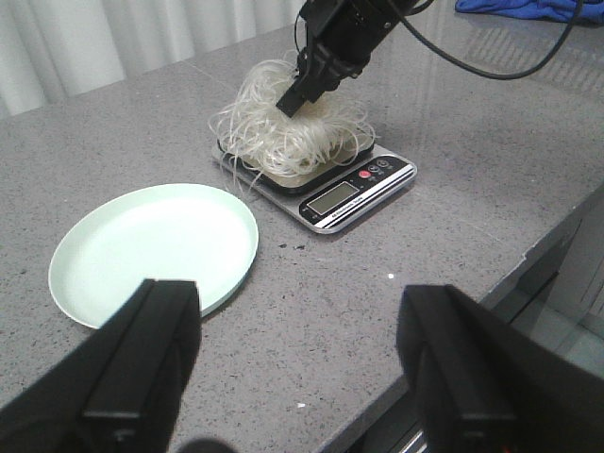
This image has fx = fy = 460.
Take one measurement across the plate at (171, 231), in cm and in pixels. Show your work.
Physical size ≈ 18.1 cm
Opposite edges: (50, 265), (257, 241)
Size in the image = √((257 - 50)² + (265 - 241)²) = 208 px
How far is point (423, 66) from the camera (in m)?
0.74
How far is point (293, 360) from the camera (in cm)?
34.7
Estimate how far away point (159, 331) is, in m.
0.09
